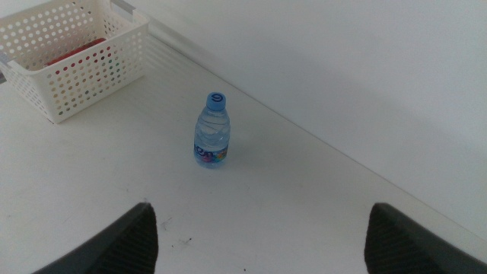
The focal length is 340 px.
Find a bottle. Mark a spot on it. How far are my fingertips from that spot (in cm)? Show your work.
Where the fingertips would meet: pixel (262, 228), depth: about 11.9 cm
Bottle: pixel (211, 129), depth: about 58.2 cm
Forward = object depth - fingertip depth = 58.2 - 11.9 = 46.3 cm
Right of the fingertips: about -6.0 cm
Down from the fingertips: about -4.5 cm
Distance = sqrt(forward^2 + right^2 + down^2) = sqrt(46.3^2 + (-6.0)^2 + (-4.5)^2) = 46.9 cm
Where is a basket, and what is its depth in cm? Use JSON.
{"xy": [49, 30], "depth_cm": 71.6}
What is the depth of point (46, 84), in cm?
59.4
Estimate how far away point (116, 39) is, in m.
0.659
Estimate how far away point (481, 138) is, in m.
0.551
